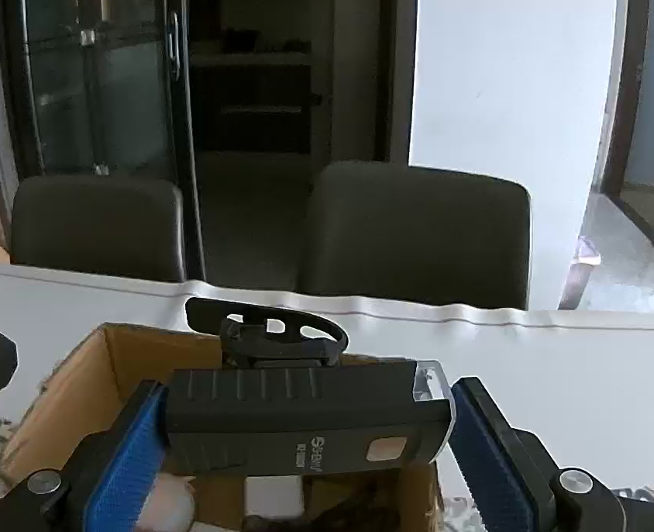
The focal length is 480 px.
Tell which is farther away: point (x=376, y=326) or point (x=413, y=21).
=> Point (x=413, y=21).
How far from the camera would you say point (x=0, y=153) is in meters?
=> 1.52 m.
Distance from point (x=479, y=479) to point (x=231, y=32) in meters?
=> 2.89 m.
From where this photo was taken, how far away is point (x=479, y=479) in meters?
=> 0.09 m.
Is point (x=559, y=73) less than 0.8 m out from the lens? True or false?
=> False.
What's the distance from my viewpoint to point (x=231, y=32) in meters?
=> 2.54 m.
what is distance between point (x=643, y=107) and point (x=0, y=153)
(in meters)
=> 3.98 m.
